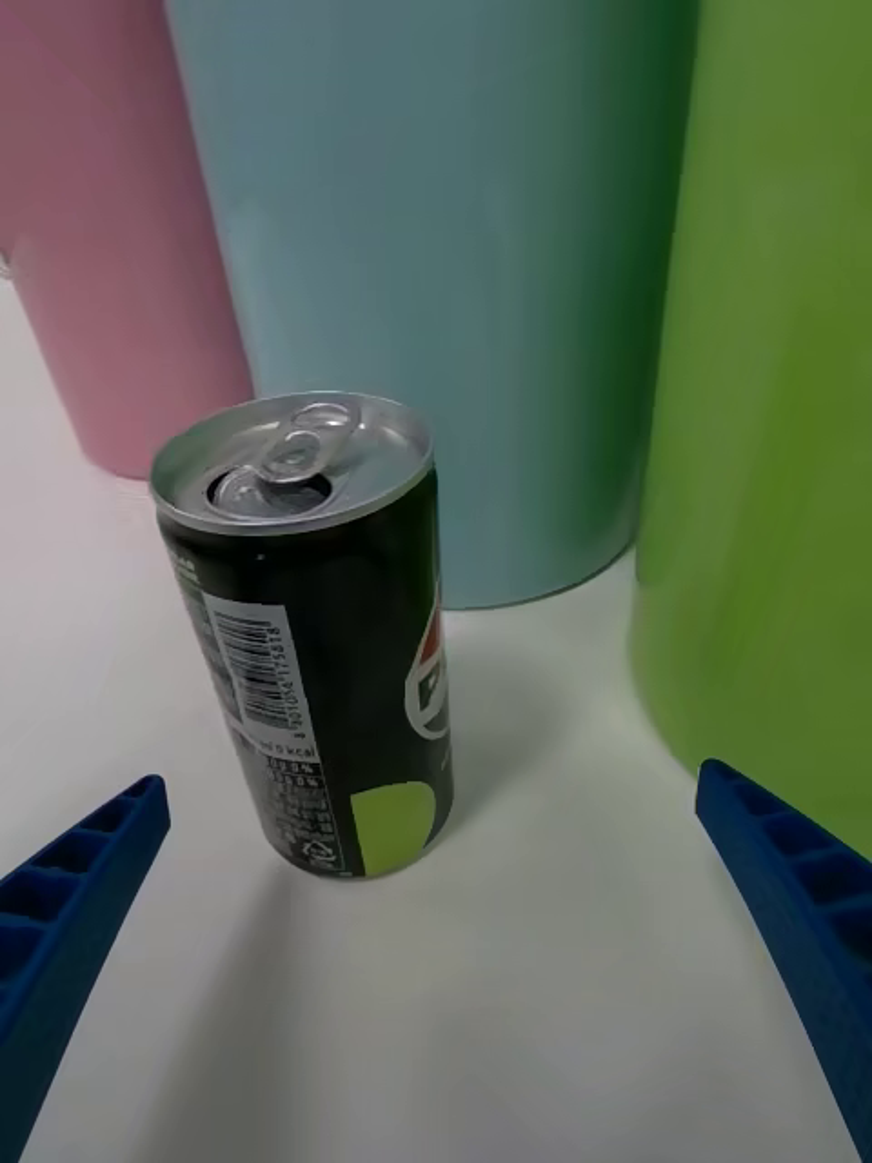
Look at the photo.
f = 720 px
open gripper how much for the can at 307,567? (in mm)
46 millimetres

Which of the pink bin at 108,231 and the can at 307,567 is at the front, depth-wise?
The can

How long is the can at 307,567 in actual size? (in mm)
111 millimetres

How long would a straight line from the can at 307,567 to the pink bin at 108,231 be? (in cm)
22.7 centimetres

